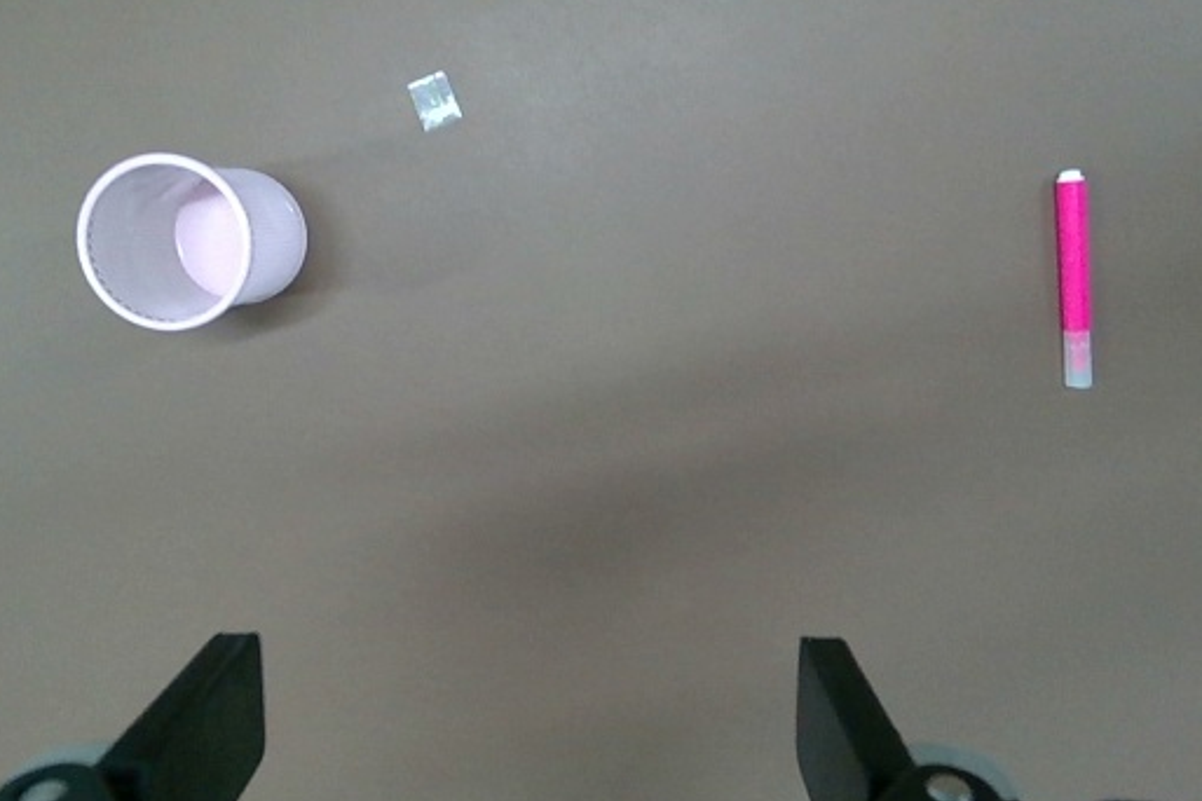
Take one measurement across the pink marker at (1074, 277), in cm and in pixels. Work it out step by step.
Actual size ≈ 13.4 cm
Edges: (1070, 169), (1079, 387)
Size in the image = √((1079 − 1070)² + (387 − 169)²) = 218 px
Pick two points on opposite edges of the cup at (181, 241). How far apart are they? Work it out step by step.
Actual size ≈ 11.9 cm
Edges: (78, 241), (305, 241)
Size in the image = 305 − 78 = 227 px
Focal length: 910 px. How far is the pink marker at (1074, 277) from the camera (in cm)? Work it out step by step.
Distance = focal length × actual size ÷ size in the image = 910 × 13.4 ÷ 218 = 55.9 cm
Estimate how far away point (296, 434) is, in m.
0.569
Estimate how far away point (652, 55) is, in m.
0.535
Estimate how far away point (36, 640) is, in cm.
58.9
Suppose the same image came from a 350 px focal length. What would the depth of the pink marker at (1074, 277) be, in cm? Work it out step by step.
Distance = focal length × actual size ÷ size in the image = 350 × 13.4 ÷ 218 = 21.5 cm
